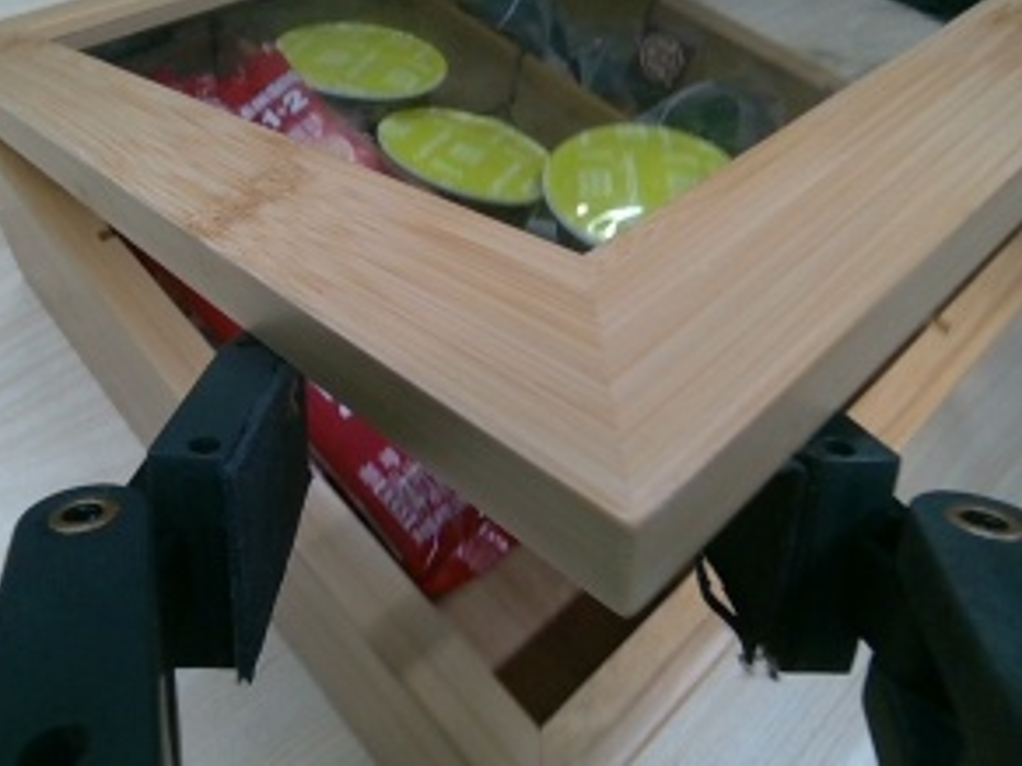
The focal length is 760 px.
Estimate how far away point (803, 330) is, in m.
0.070
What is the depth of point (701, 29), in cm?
25.9
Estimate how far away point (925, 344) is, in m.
0.156
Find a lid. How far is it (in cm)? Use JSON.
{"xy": [365, 61], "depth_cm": 22.6}
